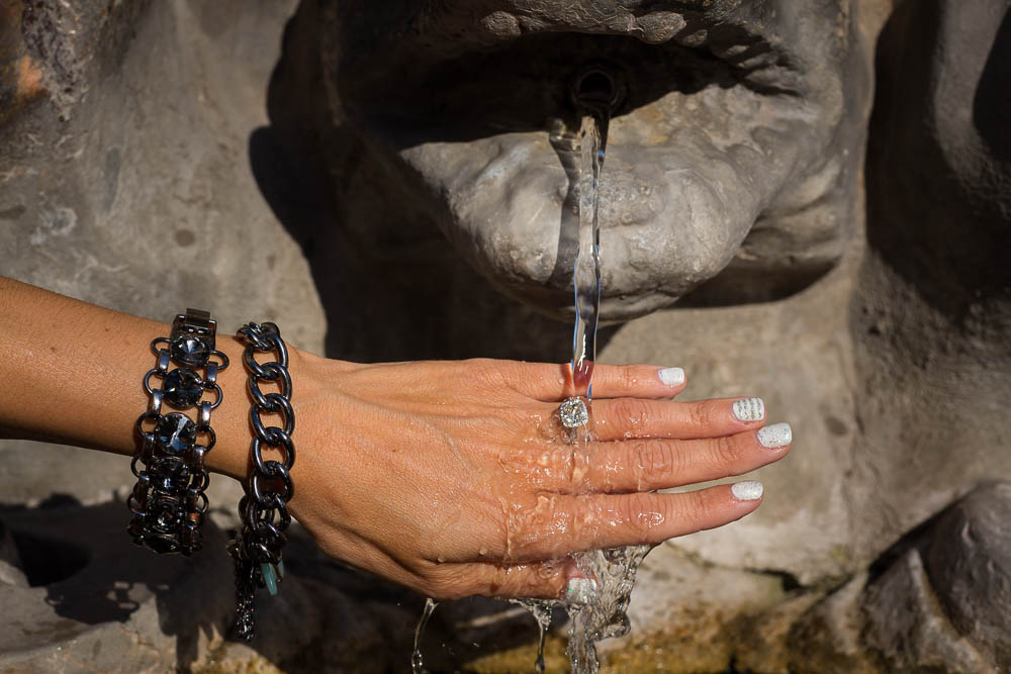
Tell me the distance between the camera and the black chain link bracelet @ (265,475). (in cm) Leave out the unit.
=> 51.6
